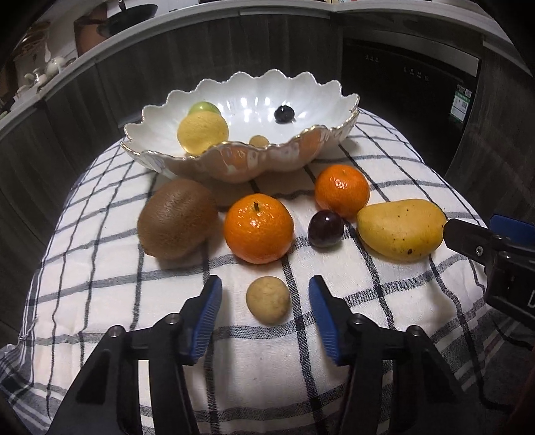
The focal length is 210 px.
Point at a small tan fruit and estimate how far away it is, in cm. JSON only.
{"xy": [268, 295], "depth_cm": 10.6}
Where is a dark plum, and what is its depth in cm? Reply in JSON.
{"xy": [326, 227], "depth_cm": 13.6}
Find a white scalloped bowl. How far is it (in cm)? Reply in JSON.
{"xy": [247, 101], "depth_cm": 30.7}
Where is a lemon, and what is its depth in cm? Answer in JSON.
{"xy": [201, 130], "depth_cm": 18.9}
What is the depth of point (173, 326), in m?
0.070
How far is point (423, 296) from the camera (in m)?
0.113
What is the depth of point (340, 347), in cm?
6.4
